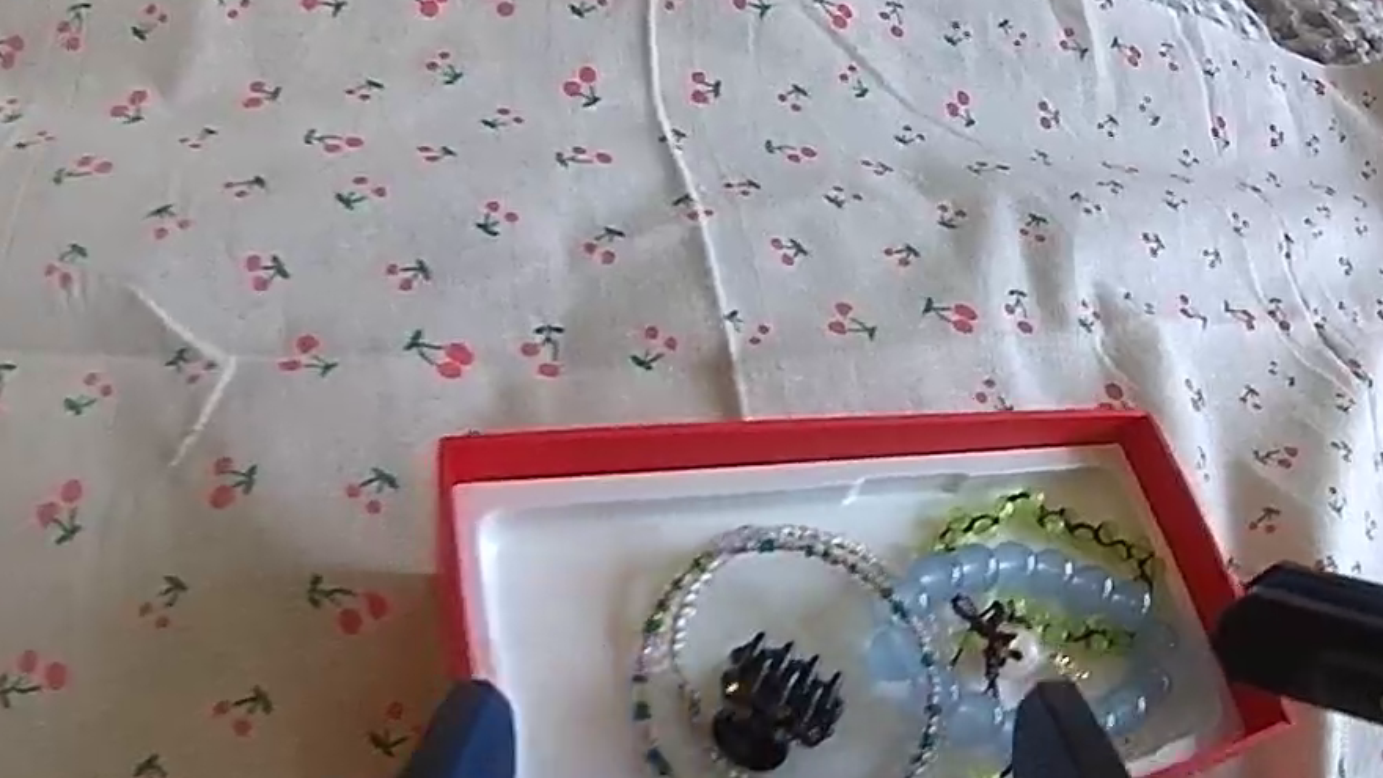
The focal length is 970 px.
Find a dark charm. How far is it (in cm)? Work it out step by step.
Position in the image: (777, 704)
Edges: (720, 682), (828, 736)
Apparent size = √((828 - 720)² + (736 - 682)²) = 121 px
True size ≈ 2.3 cm
Depth = focal length × true size / apparent size = 970 × 2.3 / 121 = 18.4 cm
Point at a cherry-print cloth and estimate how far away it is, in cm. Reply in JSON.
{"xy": [8, 365], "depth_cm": 19.7}
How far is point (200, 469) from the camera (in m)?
0.201
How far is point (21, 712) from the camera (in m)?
0.159
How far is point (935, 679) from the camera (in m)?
0.193
